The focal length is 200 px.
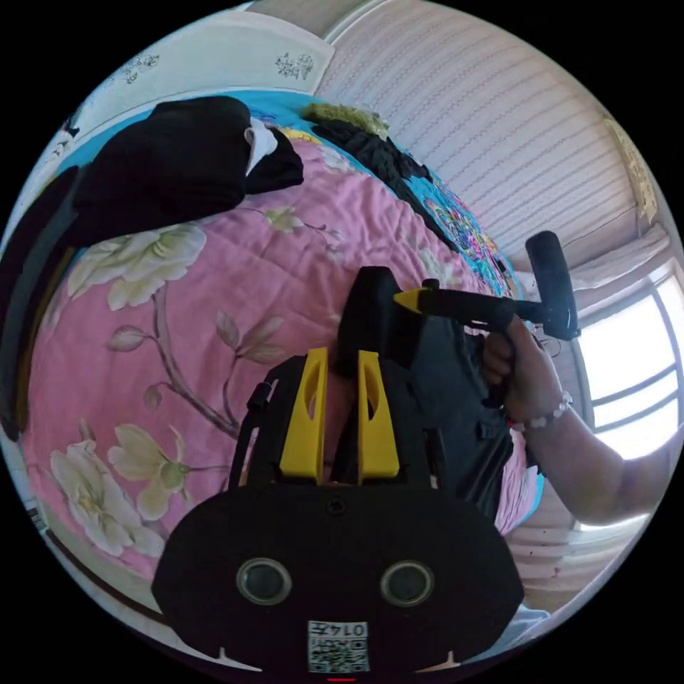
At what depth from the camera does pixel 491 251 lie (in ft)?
4.43

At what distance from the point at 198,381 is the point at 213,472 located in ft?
0.32

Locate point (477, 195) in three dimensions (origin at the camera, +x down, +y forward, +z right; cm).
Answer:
(-167.0, 150.6, 144.4)

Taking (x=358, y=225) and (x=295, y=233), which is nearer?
(x=295, y=233)

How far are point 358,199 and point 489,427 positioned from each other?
0.71 meters

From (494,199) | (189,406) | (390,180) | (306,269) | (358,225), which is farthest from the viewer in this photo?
(494,199)

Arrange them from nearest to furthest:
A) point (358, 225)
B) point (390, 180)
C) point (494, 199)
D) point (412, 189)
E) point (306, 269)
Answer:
point (306, 269), point (358, 225), point (390, 180), point (412, 189), point (494, 199)

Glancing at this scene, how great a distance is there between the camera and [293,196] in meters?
0.34

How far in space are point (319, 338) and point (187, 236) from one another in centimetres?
25.6

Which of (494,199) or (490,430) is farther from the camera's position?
(494,199)

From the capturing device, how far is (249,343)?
222mm

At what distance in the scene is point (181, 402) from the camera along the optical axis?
0.527ft

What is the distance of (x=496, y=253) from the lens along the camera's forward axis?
149.0 cm

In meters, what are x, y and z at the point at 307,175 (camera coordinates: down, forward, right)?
(-0.433, 0.385, -0.095)

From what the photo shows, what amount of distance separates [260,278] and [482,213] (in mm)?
2628

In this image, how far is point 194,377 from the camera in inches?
6.92

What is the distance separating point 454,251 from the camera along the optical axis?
2.329 feet

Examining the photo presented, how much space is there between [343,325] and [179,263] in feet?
0.82

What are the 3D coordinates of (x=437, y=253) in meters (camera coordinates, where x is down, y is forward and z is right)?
(-0.328, 0.601, 0.318)

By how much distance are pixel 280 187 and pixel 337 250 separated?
0.17 m

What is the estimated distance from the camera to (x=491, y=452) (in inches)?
16.70

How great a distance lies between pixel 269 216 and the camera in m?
0.30

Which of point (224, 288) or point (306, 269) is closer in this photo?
point (224, 288)
